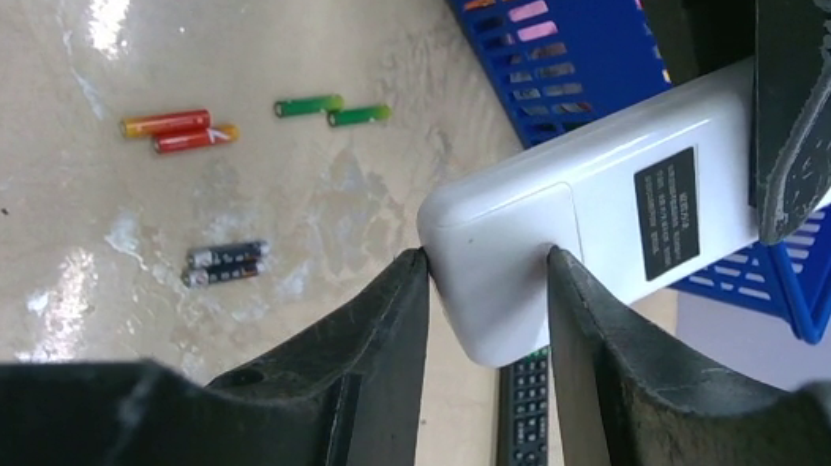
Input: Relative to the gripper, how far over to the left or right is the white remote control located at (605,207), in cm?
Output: right 2.8
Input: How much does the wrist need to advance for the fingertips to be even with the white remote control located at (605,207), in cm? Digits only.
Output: 0.8
